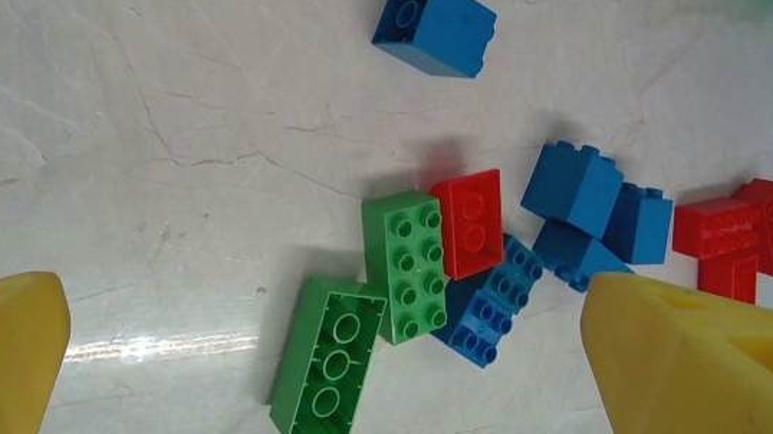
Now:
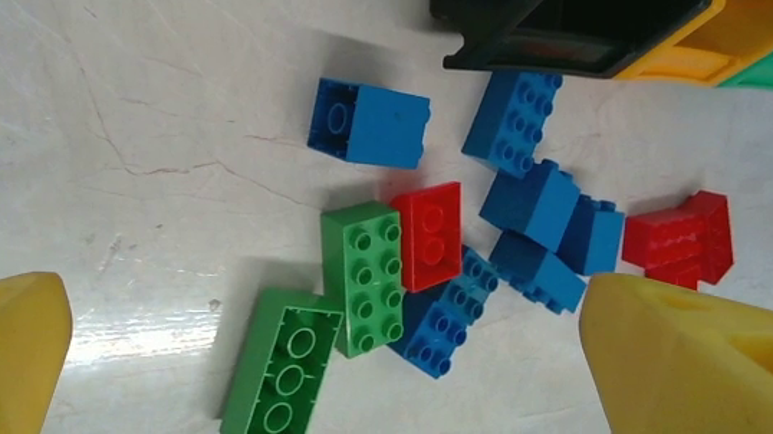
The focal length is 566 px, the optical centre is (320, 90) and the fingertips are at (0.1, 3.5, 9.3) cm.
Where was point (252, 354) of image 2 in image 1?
[298, 339]
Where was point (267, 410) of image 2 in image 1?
[315, 394]
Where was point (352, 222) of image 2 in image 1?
[393, 209]
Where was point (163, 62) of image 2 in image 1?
[205, 57]
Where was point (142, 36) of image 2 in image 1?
[185, 33]
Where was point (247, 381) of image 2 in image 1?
[295, 366]
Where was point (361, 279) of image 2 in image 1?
[403, 266]
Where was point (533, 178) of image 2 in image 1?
[575, 165]
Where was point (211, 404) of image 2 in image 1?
[260, 390]
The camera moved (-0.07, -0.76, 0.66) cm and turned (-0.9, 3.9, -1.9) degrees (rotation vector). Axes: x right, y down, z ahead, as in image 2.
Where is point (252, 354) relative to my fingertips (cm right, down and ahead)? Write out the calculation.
Match in image 1: (298, 339)
Lens distortion: small
Corrected for the turn = (298, 339) rotated by (0.9, -3.9, 1.9) degrees = (251, 328)
Shift in y = 328 − 354 = -26 px
Pixels from centre = 328 − 90 = 238 px
Depth = (focal length × move down − pixels from centre × move ahead) / shift = (566 × (-0.76) − 238 × 0.66) / (-26) = (-430.16 − 157.08) / (-26) = -587.24 / (-26) = 22.6 cm
Right of the camera = (x − centre x) × depth / focal length = (252 − 320) × 22.6 / 566 = -2.7 cm
Down from the camera = (y − centre y) × depth / focal length = (354 − 90) × 22.6 / 566 = 10.5 cm
From the fingertips = (right, down, depth) − fingertips = (-2.7, 10.5, 22.6) − (0.1, 3.5, 9.3) = (-2.8, 7.0, 13.3) cm
Between the fingers? no
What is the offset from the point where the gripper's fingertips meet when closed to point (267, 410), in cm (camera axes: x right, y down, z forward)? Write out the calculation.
Match in image 1: (315, 394)
Lens distortion: small
Corrected for the turn = (315, 394) rotated by (0.9, -3.9, 1.9) degrees = (267, 383)
Shift in y = 383 − 410 = -27 px
Pixels from centre = 383 − 90 = 293 px
Depth = (focal length × move down − pixels from centre × move ahead) / shift = (566 × (-0.76) − 293 × 0.66) / (-27) = (-430.16 − 193.38) / (-27) = -623.54 / (-27) = 23.1 cm
Right of the camera = (x − centre x) × depth / focal length = (267 − 320) × 23.1 / 566 = -2.2 cm
Down from the camera = (y − centre y) × depth / focal length = (410 − 90) × 23.1 / 566 = 13.1 cm
From the fingertips = (right, down, depth) − fingertips = (-2.2, 13.1, 23.1) − (0.1, 3.5, 9.3) = (-2.3, 9.6, 13.8) cm
Between the fingers? no
